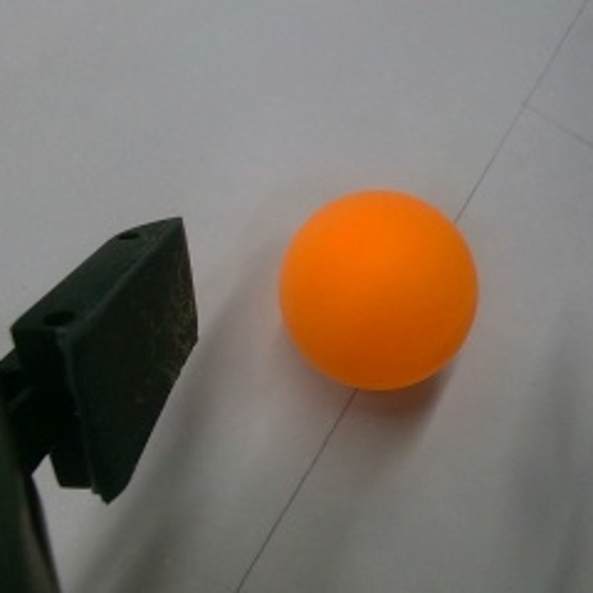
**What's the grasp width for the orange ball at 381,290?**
3.7 cm

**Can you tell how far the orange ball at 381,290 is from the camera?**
9.2 cm

